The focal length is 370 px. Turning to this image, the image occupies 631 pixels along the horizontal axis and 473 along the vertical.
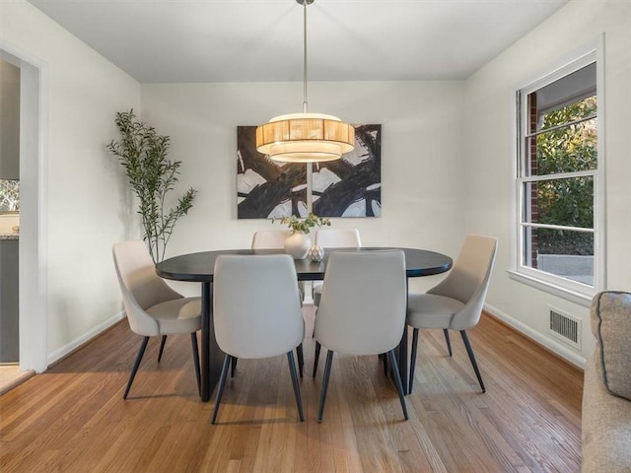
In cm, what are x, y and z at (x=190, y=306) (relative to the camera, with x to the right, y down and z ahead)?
(-79, 45, 236)

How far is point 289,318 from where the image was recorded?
191cm

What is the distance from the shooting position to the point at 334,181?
428cm

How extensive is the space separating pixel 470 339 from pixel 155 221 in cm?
332

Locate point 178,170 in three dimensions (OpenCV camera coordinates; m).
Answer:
(-1.57, -0.75, 4.29)

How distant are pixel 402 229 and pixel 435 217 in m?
0.41

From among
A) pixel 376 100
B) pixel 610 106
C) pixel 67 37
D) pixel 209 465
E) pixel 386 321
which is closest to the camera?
pixel 209 465

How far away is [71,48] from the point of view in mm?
3016

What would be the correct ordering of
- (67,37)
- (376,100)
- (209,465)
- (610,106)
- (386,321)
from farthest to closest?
(376,100), (67,37), (610,106), (386,321), (209,465)

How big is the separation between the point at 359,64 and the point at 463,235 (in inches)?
87.6

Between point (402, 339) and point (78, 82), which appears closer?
point (402, 339)

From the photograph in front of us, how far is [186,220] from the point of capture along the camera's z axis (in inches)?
170

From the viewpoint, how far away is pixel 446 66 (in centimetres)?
384

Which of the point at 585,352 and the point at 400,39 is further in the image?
the point at 400,39

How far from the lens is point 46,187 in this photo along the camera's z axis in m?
2.70

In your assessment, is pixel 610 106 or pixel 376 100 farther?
pixel 376 100

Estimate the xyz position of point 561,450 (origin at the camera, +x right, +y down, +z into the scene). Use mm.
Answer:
(1124, 980, 1707)

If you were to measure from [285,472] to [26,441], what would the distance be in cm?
130

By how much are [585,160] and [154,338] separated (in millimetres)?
3659

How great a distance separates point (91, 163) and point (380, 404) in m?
3.07

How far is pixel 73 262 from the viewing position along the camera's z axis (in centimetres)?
304

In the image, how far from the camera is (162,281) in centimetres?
267

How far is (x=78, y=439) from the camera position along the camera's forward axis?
1.83 meters
